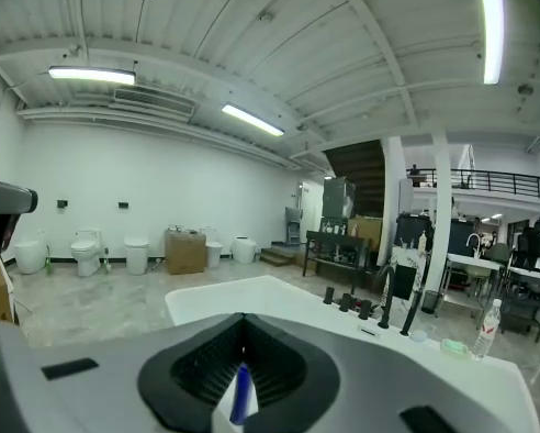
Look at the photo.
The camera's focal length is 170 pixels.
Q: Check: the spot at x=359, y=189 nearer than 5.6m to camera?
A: Yep
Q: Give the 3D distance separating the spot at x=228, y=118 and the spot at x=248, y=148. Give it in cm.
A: 77.1
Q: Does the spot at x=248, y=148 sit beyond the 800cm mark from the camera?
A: Nope
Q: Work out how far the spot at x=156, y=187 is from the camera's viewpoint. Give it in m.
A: 2.657
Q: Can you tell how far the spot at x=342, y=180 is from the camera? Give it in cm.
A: 323.8
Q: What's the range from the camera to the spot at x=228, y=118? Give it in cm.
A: 287.9
